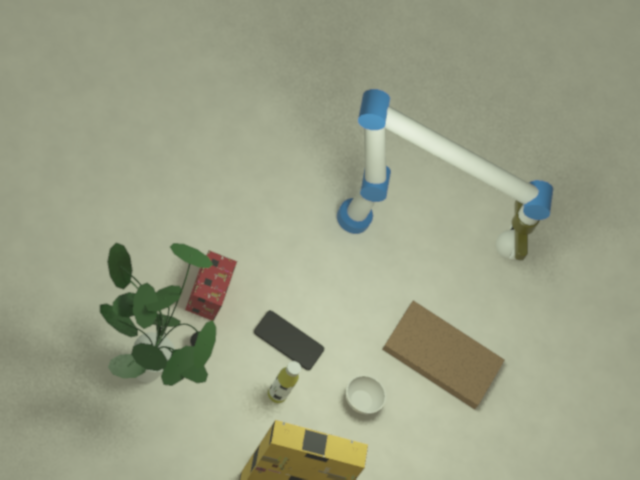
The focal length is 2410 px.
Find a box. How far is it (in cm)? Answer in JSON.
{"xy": [211, 286], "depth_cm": 530.6}
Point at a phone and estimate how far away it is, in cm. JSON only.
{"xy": [289, 340], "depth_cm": 537.8}
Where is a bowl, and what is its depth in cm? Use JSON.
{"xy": [365, 394], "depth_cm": 537.3}
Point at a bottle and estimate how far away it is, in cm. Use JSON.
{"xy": [284, 382], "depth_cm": 522.1}
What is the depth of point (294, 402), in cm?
531.7
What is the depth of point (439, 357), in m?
5.448
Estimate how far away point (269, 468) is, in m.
5.034
